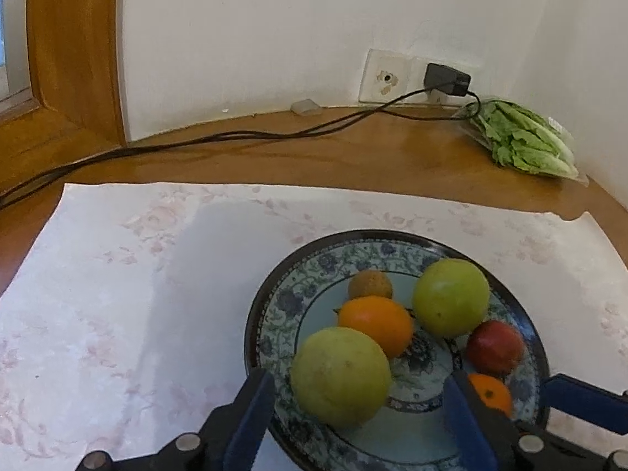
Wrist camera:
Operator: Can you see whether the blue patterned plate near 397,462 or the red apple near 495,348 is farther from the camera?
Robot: the red apple
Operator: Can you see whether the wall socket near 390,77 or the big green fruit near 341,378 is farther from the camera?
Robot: the wall socket
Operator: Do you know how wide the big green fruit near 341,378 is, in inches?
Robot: about 1.6 in
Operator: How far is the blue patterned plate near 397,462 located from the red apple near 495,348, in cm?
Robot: about 7.8 cm
